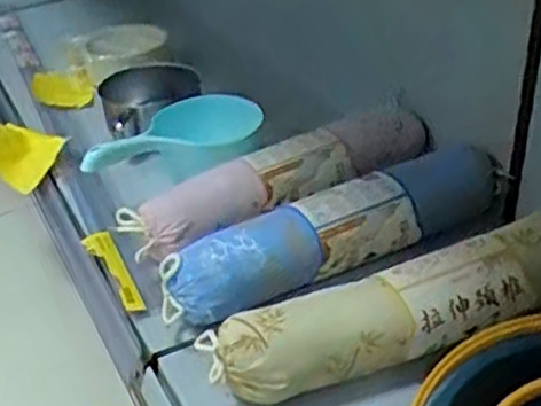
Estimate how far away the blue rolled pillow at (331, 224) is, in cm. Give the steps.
Endpoints: (163, 301), (500, 165)
True span ≈ 36.6 cm
Span in the image = √((500 - 163)² + (301 - 165)²) = 363 px
Focal length ≈ 740 px
Distance from the camera = focal length × true span / span in the image = 740 × 36.6 / 363 = 74.6 cm
